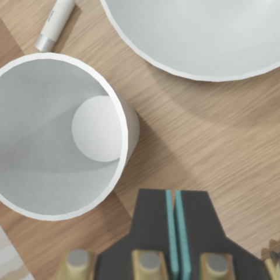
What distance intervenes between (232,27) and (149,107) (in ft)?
0.30

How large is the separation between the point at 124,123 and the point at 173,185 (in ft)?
0.42

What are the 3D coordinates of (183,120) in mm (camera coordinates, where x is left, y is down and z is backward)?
(-37, -17, -271)

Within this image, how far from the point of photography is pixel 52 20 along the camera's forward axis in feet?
0.88

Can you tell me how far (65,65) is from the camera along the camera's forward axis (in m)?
0.18

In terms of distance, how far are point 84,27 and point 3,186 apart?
0.520 feet

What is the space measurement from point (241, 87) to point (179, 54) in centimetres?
6.0

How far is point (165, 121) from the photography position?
0.897 ft

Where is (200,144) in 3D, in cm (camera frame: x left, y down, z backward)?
(-5.1, 0.4, -27.0)

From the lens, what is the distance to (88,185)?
0.719 ft

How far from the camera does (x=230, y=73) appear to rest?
217 mm

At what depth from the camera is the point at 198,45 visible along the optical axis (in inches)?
9.90

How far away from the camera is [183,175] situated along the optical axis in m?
0.27

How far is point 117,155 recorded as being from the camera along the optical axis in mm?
279
